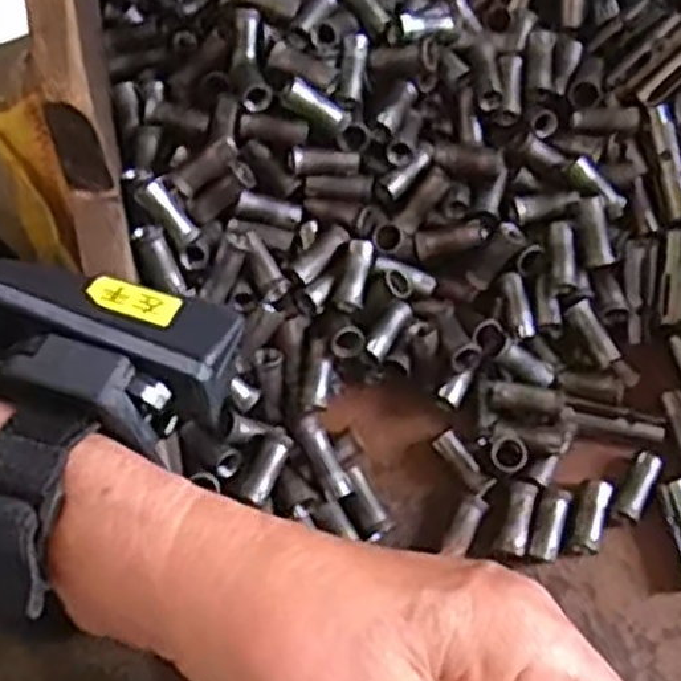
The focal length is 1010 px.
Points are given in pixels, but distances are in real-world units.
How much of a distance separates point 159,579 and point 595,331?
0.622 ft

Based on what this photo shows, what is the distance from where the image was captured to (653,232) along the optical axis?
370mm

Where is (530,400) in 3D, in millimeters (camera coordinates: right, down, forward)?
(67, 21, 354)

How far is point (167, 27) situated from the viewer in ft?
1.305

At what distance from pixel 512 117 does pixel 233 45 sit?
106 mm

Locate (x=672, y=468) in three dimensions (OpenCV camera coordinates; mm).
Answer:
(116, 45, 356)

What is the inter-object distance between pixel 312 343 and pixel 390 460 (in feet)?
0.168

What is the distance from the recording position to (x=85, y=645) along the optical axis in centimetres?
35.6

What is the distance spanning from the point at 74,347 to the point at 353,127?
0.464 feet

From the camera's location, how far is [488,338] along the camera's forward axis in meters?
0.360

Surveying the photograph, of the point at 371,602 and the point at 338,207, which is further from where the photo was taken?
the point at 338,207

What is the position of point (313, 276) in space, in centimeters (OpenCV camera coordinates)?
(-1.0, -2.3, 36.4)

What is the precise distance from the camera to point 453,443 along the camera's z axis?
1.175ft

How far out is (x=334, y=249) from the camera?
367 mm

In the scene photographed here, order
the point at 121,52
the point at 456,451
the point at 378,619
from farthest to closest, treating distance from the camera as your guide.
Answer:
1. the point at 121,52
2. the point at 456,451
3. the point at 378,619

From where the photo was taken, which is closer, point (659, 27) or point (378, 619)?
point (378, 619)

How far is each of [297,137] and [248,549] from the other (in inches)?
6.80

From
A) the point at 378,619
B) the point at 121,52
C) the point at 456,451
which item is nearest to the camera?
the point at 378,619

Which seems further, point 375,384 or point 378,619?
point 375,384

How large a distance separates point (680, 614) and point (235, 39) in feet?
0.844

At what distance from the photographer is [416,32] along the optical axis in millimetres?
359

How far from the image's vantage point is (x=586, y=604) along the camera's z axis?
0.351 meters

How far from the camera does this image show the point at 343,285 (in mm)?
360
